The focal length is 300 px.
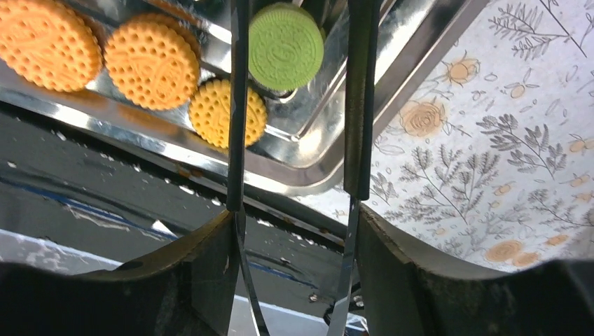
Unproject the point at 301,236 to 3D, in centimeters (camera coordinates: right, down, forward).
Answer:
(0.2, 6.2, 28.6)

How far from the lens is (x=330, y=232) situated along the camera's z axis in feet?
0.981

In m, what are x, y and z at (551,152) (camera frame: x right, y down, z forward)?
(0.203, -0.016, 0.241)

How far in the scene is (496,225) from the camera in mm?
299

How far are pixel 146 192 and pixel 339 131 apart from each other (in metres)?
0.156

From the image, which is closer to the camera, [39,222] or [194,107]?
[194,107]

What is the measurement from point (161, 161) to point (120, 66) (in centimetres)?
8.1

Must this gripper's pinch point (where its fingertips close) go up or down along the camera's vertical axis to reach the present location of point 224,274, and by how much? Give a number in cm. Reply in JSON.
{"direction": "down", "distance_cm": 1.9}

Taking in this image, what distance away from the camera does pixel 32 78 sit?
16.4 centimetres

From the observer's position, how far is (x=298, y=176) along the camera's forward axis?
23.4 cm

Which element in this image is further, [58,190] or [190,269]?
[58,190]

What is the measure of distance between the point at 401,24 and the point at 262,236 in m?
0.203

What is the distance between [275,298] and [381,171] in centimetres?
20.6

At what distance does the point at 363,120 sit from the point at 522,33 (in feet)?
0.447

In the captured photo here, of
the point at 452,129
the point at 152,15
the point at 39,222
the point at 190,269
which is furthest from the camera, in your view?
the point at 39,222

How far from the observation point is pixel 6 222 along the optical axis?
0.242m

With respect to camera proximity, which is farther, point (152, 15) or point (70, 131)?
point (70, 131)

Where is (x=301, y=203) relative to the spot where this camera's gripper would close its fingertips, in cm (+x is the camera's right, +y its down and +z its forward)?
(0.2, 0.9, 11.0)

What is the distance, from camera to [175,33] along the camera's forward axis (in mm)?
157

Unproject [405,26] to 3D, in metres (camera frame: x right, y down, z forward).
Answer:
(0.060, -0.082, 0.170)

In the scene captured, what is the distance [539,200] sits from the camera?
280mm

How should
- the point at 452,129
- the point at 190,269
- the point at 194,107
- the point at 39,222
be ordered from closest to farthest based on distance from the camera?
the point at 190,269, the point at 194,107, the point at 452,129, the point at 39,222

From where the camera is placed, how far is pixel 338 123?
0.208m

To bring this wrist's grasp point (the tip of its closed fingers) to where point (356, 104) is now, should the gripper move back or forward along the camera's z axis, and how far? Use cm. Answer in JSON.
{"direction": "back", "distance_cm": 2.4}

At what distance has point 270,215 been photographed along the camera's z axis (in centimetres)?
27.1

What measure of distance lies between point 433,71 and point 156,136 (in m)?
0.182

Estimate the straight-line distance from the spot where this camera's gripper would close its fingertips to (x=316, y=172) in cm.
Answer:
8.6
